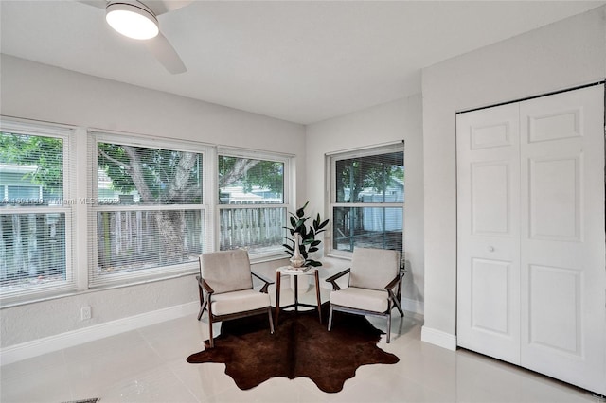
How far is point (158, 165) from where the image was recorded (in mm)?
3576

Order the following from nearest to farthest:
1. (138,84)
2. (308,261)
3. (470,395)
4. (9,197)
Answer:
(470,395) → (9,197) → (138,84) → (308,261)

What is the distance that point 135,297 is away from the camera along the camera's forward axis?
10.7ft

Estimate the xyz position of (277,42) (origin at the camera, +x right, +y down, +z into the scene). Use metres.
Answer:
(-0.21, -1.31, 2.42)

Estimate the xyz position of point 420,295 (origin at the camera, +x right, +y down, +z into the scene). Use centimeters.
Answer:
(144, 115, 360)

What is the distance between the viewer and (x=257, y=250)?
455 centimetres

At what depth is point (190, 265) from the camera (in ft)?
12.6

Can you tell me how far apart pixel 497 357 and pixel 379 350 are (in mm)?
978

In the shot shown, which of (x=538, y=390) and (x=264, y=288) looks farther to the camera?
(x=264, y=288)

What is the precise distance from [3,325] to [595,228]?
4761mm

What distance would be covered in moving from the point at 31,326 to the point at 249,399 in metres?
2.21

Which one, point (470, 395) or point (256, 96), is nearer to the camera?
point (470, 395)

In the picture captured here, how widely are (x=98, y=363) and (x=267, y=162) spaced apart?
3.22m

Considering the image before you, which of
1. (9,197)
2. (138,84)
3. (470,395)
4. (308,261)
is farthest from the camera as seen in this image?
(308,261)

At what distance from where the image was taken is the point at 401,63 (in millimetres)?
2807

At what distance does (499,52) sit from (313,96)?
6.42 feet

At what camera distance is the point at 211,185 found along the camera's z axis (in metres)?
3.99

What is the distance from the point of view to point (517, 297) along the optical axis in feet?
7.86

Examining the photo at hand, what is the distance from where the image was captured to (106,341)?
2959mm

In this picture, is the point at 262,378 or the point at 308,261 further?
the point at 308,261

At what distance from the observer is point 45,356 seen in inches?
105

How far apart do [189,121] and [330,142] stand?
2104 millimetres

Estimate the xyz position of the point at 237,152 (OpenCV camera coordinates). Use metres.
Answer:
(-0.97, -0.72, 4.31)
